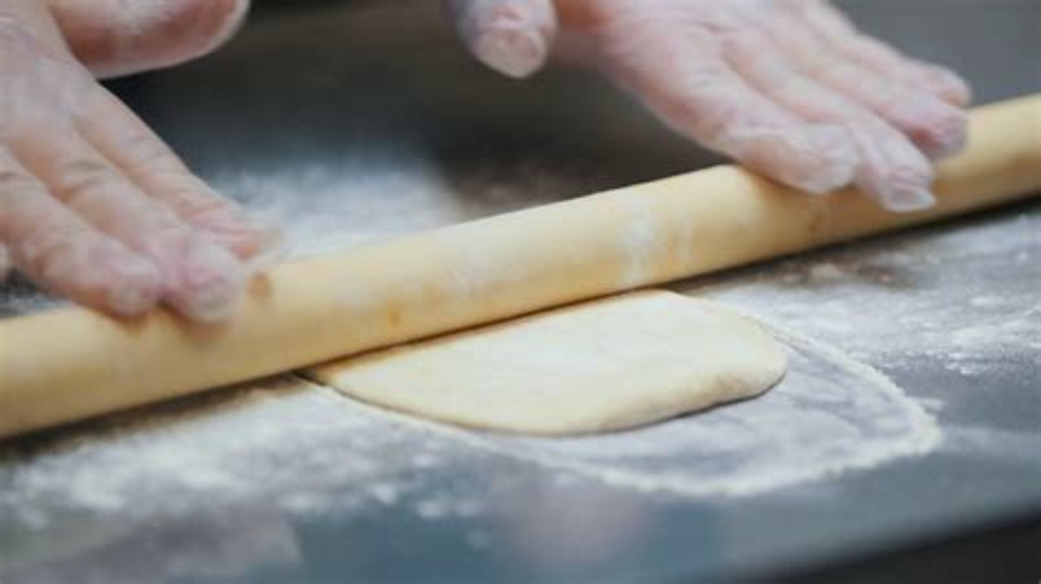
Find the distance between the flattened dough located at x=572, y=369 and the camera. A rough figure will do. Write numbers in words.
Seven hundred eighty-two millimetres
